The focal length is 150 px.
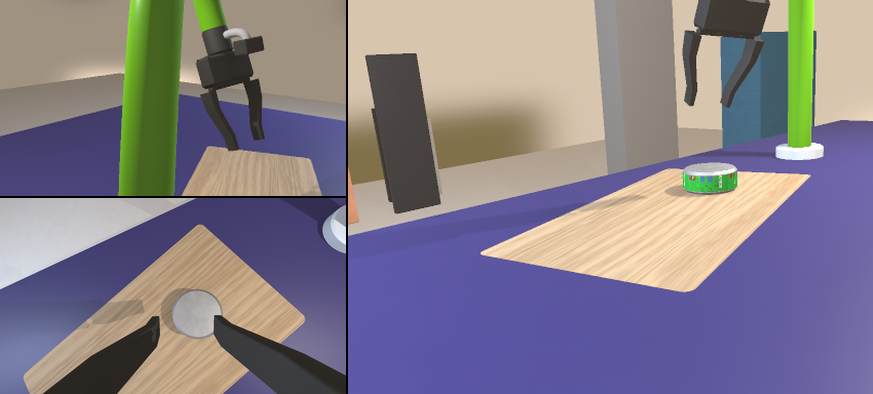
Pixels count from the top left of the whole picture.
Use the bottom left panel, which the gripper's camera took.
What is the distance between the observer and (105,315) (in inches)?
12.11

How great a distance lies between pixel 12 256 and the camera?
48.40 inches

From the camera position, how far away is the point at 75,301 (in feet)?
1.07

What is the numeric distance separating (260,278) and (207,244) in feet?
0.40

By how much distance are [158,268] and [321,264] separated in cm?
30.0

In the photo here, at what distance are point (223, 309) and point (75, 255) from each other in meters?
0.35

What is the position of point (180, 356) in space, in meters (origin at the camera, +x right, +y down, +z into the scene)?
(0.015, 0.111, 0.269)

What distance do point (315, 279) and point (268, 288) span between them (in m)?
0.08

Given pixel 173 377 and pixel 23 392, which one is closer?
pixel 173 377

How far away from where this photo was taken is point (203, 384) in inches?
10.01

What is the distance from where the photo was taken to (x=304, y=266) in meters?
0.27

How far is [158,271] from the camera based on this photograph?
30.8cm

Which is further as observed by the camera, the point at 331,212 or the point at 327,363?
the point at 331,212

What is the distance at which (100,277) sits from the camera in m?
0.33

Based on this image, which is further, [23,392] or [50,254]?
[50,254]

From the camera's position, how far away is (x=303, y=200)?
29.0cm

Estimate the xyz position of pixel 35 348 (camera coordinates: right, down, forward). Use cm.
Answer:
(-30.0, 11.4, 31.8)

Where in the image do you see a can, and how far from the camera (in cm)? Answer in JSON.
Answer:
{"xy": [196, 313], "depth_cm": 24.5}
